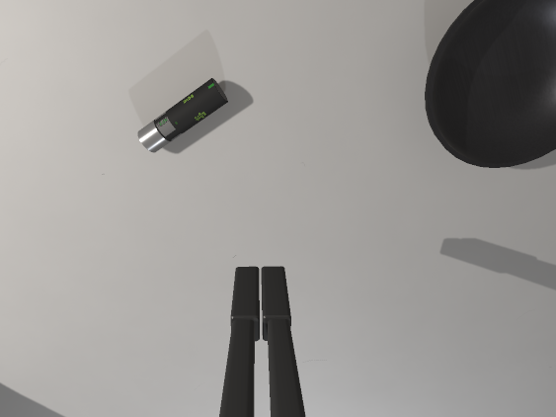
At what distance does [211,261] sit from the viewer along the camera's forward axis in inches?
10.61

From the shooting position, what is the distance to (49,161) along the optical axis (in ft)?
0.728

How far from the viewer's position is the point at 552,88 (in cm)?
21.1

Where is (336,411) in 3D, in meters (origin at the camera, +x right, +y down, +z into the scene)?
(0.068, 0.240, 0.371)

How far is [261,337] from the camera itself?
31.3 centimetres

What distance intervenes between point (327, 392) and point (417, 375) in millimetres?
101

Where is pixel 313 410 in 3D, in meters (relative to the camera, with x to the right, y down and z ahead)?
(0.041, 0.238, 0.369)

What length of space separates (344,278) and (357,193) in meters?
0.085

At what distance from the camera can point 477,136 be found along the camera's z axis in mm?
222

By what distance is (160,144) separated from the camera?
206 millimetres

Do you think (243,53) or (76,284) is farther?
(76,284)

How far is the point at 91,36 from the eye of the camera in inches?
7.40

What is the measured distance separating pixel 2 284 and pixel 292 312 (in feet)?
0.899

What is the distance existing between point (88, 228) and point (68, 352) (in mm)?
159

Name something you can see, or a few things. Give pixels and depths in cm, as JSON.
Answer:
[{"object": "battery", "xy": [183, 116], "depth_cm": 19.6}, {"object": "bowl", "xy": [524, 64], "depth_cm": 20.9}]

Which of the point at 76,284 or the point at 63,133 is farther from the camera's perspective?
the point at 76,284

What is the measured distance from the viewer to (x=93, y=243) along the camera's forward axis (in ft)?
0.837
